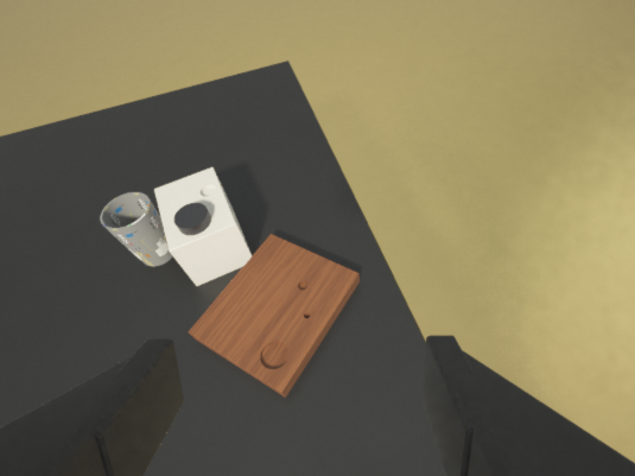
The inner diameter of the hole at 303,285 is 11 millimeters.
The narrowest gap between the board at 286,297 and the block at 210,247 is 4 millimeters.
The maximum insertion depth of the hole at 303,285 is 4 millimeters.
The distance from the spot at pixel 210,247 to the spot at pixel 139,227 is 78 millimeters.
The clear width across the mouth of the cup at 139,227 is 48 millimeters.
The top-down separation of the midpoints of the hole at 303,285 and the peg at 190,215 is 117 millimeters.
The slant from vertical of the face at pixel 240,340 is 90°.
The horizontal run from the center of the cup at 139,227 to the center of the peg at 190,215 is 80 millimeters.
